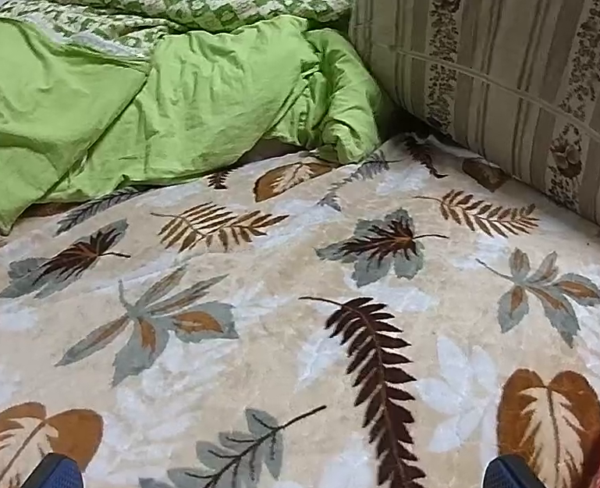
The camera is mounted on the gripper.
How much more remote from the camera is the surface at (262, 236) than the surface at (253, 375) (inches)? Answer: ~8 inches.
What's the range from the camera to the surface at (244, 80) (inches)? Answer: ~30 inches.
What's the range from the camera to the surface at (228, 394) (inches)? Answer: ~13 inches.
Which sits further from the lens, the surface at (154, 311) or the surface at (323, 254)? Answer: The surface at (323, 254).
